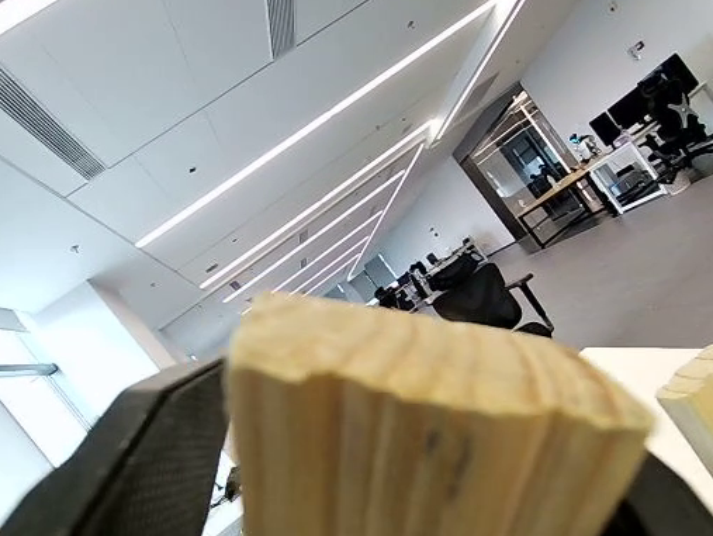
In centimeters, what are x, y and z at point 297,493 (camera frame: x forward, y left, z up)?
(5.0, 0.7, -2.8)

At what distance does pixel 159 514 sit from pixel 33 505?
0.69 inches

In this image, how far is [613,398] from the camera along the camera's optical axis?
0.054m

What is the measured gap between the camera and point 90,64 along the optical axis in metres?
1.943

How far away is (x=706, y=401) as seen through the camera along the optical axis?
0.145 meters

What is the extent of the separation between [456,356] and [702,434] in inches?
5.80

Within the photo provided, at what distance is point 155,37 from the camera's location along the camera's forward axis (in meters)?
2.051

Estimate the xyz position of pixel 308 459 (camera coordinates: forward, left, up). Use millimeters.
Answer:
(50, 6, -23)

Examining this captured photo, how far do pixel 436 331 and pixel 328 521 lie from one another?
0.099 ft

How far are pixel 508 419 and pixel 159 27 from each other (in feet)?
7.885

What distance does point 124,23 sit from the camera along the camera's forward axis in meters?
1.909

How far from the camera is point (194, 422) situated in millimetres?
75

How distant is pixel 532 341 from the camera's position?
0.220 ft

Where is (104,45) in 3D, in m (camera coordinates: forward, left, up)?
(1.927, 1.043, 0.914)

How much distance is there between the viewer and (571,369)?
0.059 m

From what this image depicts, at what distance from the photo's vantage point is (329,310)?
6.3 cm

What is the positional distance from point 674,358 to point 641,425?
688 millimetres
